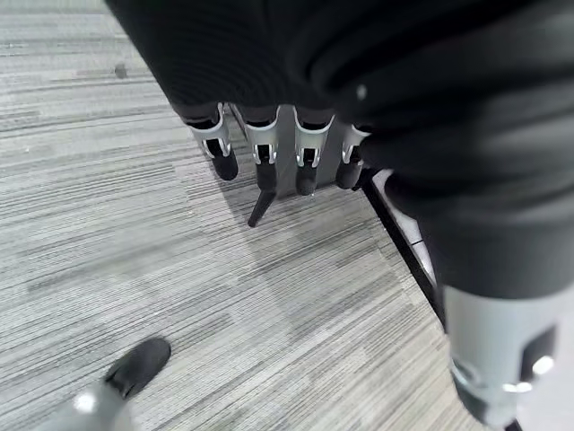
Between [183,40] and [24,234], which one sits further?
[24,234]

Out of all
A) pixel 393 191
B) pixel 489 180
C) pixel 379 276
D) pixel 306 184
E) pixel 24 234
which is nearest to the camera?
pixel 489 180

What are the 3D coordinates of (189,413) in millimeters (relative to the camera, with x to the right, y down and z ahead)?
(-188, 328, 510)

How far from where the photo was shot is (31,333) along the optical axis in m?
0.475

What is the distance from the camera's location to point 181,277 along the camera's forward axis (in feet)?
1.929

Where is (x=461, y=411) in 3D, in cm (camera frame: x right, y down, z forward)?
(44.1, 46.9, 73.5)

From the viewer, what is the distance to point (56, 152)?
0.584 m

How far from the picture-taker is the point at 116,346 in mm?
512

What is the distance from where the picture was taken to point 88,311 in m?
0.514

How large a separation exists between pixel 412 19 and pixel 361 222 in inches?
31.28

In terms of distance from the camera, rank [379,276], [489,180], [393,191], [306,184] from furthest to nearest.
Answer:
[379,276]
[306,184]
[393,191]
[489,180]

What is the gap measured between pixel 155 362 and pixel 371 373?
47.5cm

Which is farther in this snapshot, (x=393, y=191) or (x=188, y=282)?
(x=188, y=282)

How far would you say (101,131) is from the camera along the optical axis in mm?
626

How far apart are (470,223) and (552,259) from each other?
1.9cm

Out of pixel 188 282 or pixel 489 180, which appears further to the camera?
pixel 188 282

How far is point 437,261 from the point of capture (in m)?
0.087

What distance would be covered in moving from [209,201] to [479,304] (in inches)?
25.18

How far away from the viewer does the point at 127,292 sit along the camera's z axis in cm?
54.6

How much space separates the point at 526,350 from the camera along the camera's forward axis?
0.091 meters

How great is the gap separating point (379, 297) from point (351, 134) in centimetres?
69.1

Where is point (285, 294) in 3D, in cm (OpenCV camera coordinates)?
(-1.8, 14.3, 65.1)

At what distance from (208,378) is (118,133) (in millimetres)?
566
